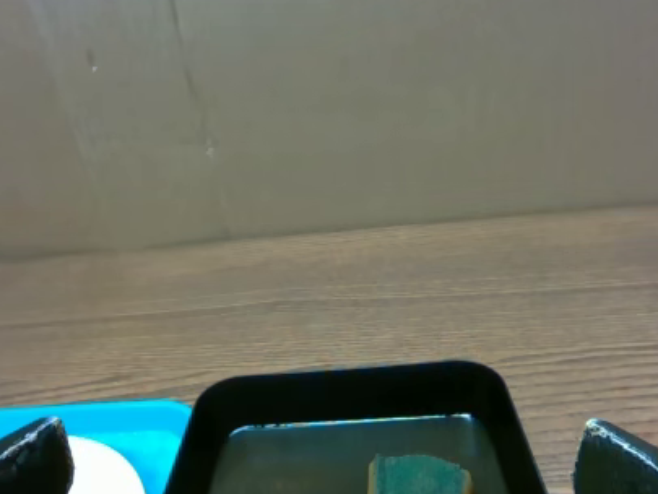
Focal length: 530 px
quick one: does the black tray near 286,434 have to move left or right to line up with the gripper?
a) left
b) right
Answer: b) right
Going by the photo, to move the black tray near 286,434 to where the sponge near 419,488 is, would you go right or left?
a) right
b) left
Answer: a) right
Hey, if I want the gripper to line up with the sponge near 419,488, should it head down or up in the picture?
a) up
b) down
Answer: b) down
